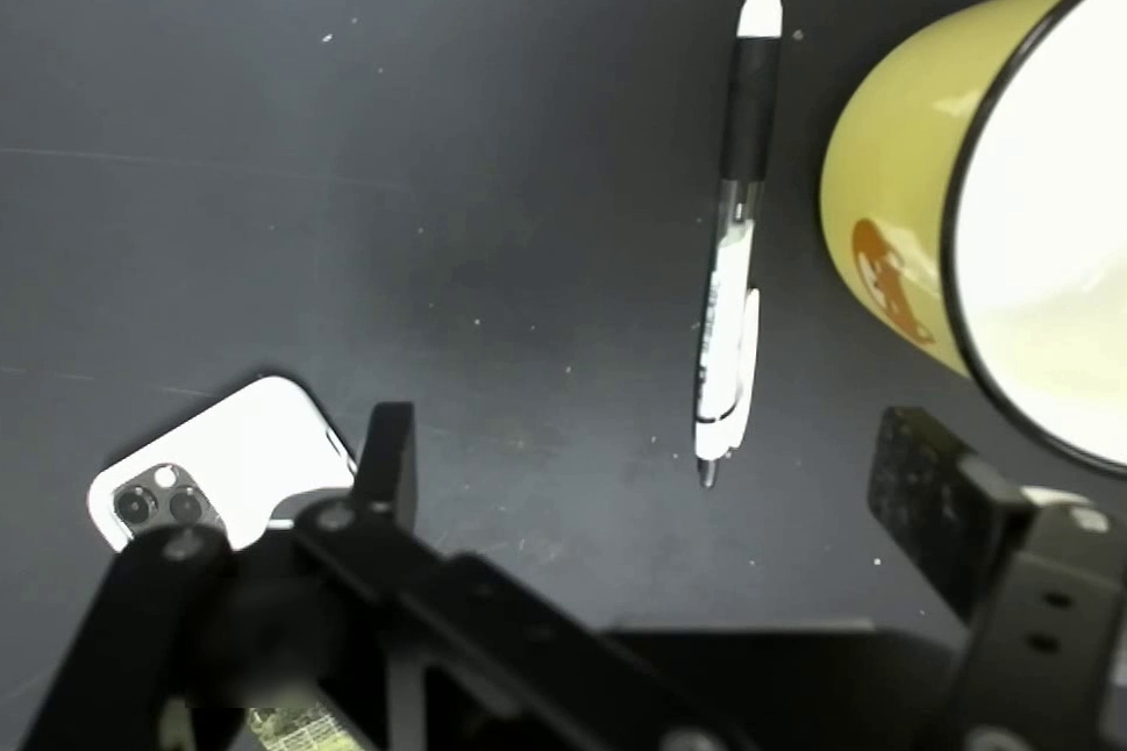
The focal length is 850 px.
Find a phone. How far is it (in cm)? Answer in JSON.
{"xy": [244, 464], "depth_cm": 24.8}
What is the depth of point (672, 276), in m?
0.23
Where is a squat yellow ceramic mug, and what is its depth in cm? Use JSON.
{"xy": [1025, 177], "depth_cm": 14.0}
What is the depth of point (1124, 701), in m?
0.26
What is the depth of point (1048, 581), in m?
0.09
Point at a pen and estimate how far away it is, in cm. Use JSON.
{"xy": [730, 313], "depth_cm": 23.1}
